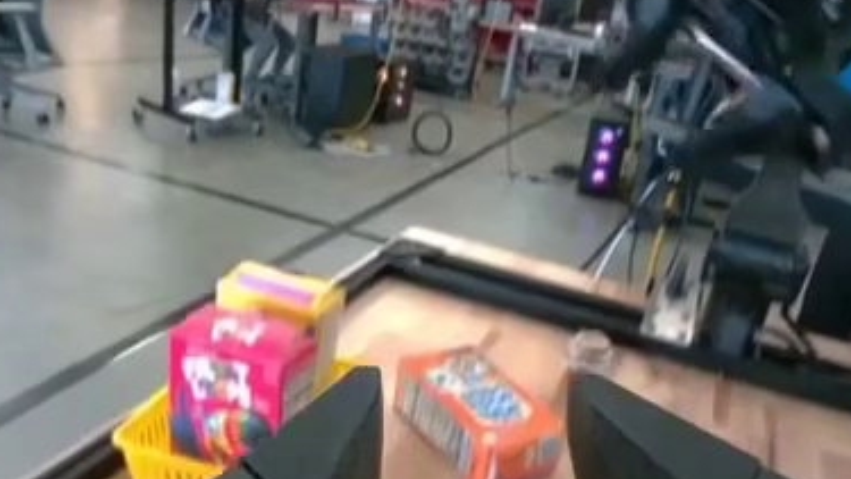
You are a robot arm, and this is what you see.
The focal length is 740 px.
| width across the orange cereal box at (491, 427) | 7 cm. |
